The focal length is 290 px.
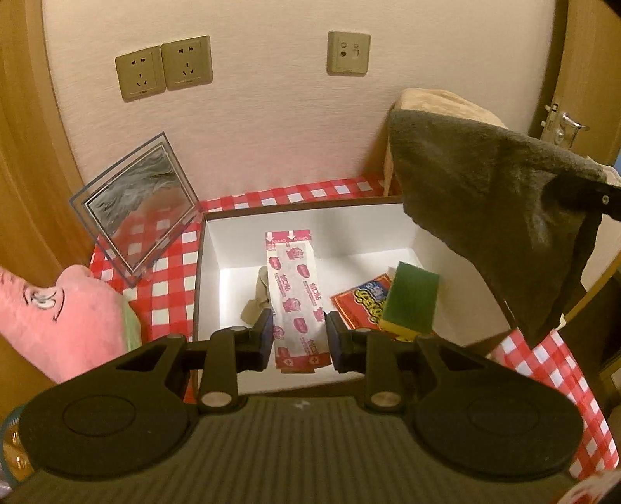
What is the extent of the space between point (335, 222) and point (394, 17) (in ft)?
1.43

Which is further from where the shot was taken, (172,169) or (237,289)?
(172,169)

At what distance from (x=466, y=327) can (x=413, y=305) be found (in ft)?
0.28

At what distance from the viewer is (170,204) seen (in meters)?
0.48

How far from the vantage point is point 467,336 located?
340 millimetres

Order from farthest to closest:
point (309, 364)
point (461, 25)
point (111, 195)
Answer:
point (461, 25) → point (111, 195) → point (309, 364)

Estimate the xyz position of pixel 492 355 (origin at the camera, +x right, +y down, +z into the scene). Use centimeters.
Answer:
(28.8, 16.5, 34.2)

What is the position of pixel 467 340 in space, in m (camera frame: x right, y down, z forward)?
(0.230, 0.131, 0.338)

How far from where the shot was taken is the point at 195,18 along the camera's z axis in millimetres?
345

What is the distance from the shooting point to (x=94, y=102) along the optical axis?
0.38 metres

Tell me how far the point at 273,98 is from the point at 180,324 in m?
0.42

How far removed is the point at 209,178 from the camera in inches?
22.12

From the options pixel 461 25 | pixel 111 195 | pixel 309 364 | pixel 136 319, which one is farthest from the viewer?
pixel 461 25

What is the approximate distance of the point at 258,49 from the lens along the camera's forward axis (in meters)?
0.42

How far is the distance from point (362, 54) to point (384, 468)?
59.5cm

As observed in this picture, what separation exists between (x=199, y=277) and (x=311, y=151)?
0.39 meters

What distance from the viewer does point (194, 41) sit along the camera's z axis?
0.37m

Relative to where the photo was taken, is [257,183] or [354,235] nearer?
[354,235]

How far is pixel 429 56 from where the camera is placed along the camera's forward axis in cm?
48.5

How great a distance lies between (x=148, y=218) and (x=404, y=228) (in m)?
0.43

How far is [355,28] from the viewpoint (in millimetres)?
423

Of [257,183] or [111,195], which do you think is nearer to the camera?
[111,195]

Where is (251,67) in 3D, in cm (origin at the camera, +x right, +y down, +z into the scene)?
(-8.8, -31.6, 43.7)
